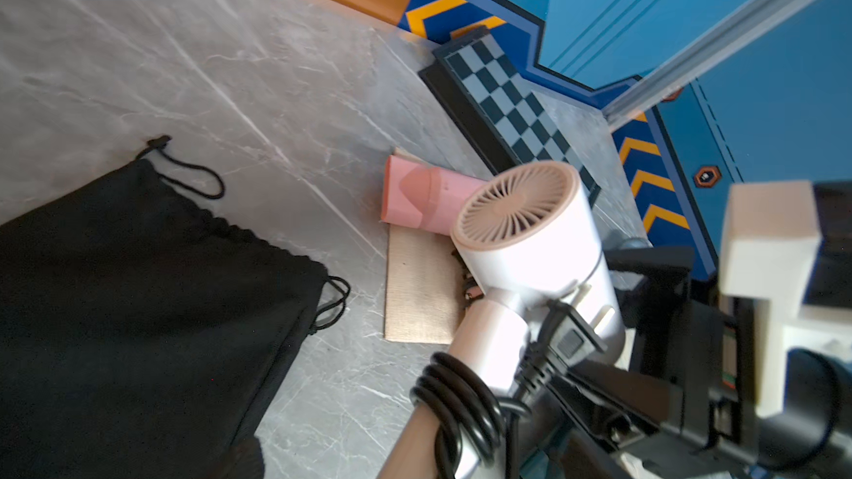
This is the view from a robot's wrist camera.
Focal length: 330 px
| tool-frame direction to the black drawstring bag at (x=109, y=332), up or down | Down |
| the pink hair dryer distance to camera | 0.332 metres |
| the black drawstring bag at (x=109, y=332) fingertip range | 0.209 metres |
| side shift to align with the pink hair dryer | Right 0.014 metres |
